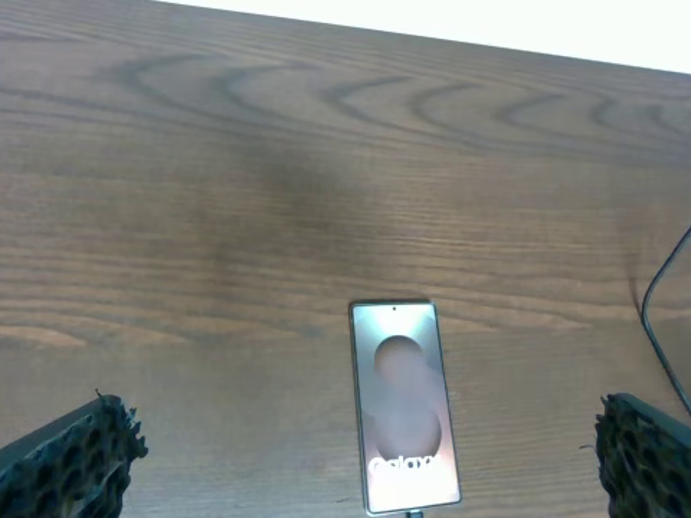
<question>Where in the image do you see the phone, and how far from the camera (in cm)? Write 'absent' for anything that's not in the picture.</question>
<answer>(402, 410), 37cm</answer>
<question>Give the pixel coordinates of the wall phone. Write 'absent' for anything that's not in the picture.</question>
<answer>absent</answer>
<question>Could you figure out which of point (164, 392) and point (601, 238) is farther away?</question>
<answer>point (601, 238)</answer>
